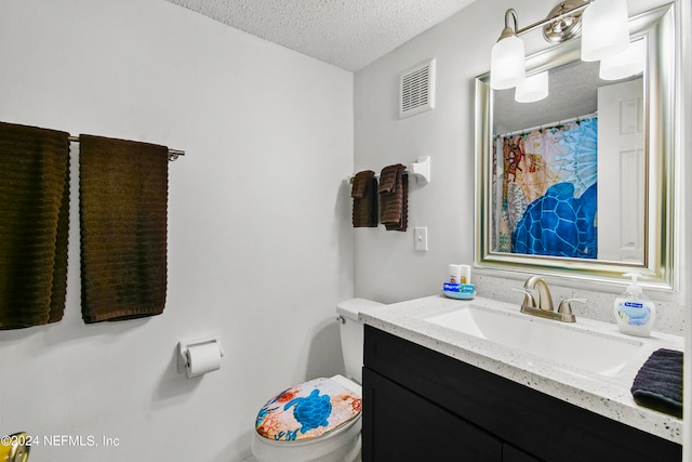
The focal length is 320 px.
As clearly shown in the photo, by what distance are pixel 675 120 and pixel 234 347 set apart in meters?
1.85

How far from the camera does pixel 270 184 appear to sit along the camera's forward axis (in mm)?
1727

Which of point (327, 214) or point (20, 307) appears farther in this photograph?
point (327, 214)

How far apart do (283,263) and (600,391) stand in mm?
1434

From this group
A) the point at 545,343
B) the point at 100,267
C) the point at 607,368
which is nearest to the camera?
the point at 607,368

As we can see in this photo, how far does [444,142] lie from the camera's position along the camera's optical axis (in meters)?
1.52

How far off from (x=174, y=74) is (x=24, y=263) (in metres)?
0.93

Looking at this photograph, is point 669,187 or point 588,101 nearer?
point 669,187

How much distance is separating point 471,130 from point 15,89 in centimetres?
173

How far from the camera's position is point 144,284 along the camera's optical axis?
129 centimetres

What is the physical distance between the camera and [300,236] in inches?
72.4

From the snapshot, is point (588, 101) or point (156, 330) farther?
point (156, 330)

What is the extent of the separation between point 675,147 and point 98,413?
7.01ft

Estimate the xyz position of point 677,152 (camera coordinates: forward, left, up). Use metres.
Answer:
(0.90, -0.91, 0.22)

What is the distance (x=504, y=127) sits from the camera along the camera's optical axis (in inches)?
51.4

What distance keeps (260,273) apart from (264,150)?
0.64m

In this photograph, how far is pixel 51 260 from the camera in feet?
3.63

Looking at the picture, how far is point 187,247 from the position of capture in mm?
1476

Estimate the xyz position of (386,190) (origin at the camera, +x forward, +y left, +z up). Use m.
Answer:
(1.63, -0.20, 0.20)

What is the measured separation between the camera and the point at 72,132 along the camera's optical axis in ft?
4.07

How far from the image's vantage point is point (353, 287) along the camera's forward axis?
208 cm

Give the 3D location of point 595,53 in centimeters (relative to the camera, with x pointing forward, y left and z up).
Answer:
(95, -73, 52)

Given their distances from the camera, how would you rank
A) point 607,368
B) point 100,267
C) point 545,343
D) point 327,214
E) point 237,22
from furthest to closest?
point 327,214 > point 237,22 > point 100,267 > point 545,343 > point 607,368
